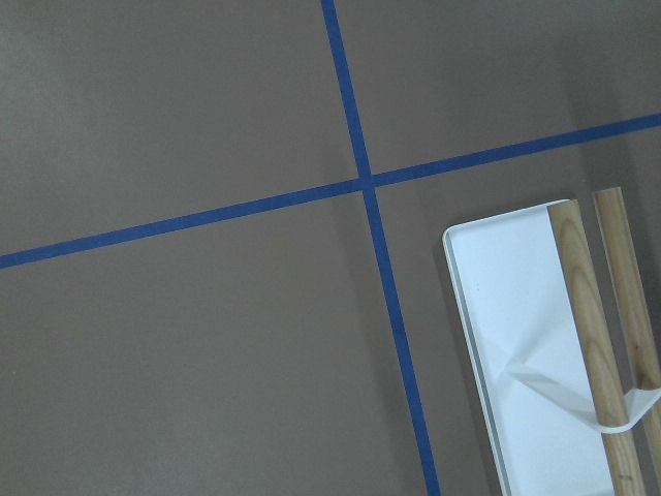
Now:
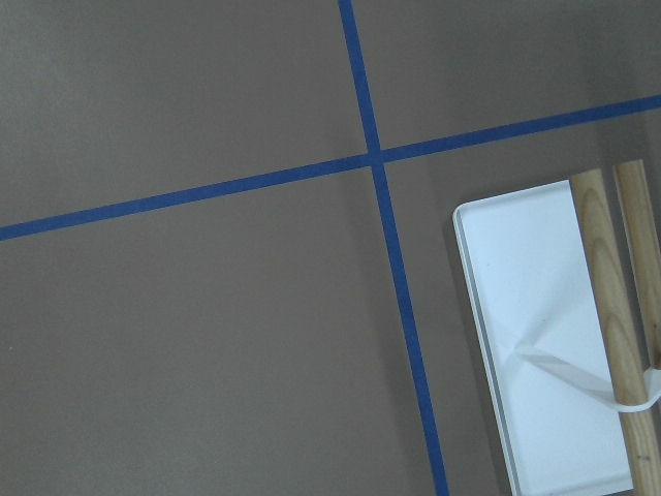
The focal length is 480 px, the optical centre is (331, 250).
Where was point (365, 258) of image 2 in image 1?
[357, 280]
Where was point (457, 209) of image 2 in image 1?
[446, 231]
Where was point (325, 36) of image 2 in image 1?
[316, 66]
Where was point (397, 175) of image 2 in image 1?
[387, 199]
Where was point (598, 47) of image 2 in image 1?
[581, 71]
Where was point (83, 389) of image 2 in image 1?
[84, 411]
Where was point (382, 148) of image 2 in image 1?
[373, 173]
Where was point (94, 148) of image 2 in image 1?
[94, 177]
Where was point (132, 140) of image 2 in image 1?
[130, 168]
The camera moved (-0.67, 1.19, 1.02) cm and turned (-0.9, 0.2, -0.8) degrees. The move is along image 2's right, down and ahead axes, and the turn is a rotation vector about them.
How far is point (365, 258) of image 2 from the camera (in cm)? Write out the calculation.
Match in image 1: (357, 280)
Lens distortion: small
With the camera's turn undone = (357, 280) rotated by (0.9, -0.2, 0.8) degrees = (355, 273)
Parallax in y = 273 - 258 = 15 px
Pixels from centre = 273 - 250 = 23 px
Depth = (focal length * move down - pixels from centre * move ahead) / parallax = (480 * 1.19 - 23 * 1.02) / 15 = (571.2 - 23.46) / 15 = 547.74 / 15 = 36.5 cm
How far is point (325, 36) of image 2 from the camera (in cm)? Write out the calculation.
Match in image 1: (316, 66)
Lens distortion: small
With the camera's turn undone = (316, 66) rotated by (0.9, -0.2, 0.8) degrees = (317, 57)
Parallax in y = 57 - 36 = 21 px
Pixels from centre = 57 - 250 = -193 px
Depth = (focal length * move down - pixels from centre * move ahead) / parallax = (480 * 1.19 - (-193) * 1.02) / 21 = (571.2 - (-196.86)) / 21 = 768.06 / 21 = 36.6 cm
